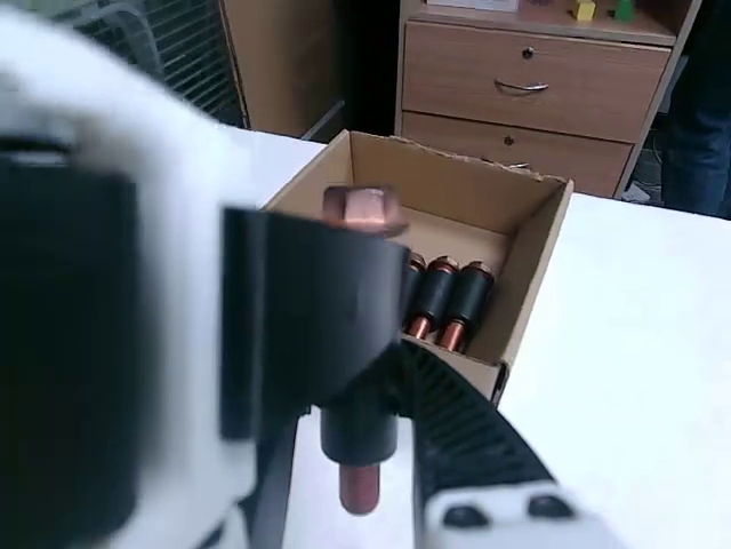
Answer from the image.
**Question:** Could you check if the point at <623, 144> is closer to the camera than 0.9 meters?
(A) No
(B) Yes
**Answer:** (A)

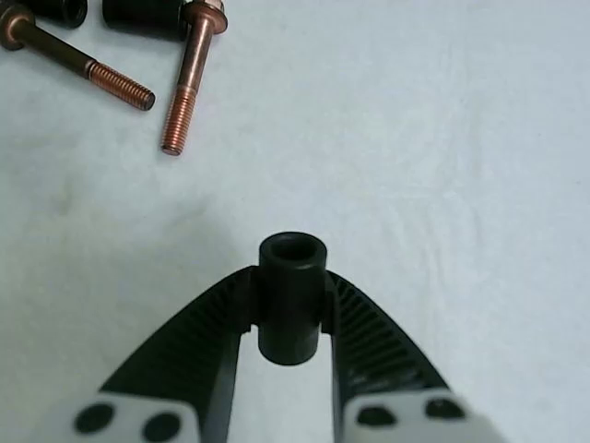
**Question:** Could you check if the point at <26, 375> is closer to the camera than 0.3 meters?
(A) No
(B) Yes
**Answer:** (B)

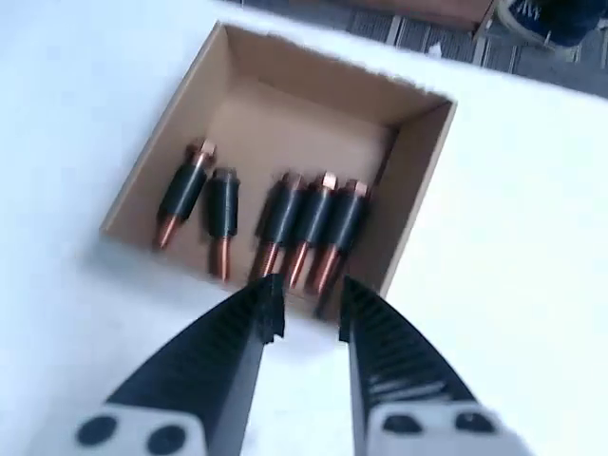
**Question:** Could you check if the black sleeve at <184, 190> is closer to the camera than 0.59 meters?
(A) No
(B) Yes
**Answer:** (B)

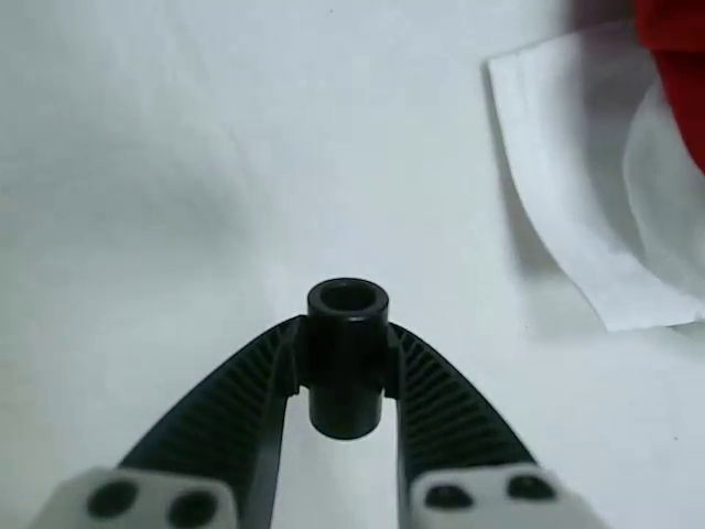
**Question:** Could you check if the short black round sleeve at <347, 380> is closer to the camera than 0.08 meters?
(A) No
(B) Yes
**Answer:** (A)

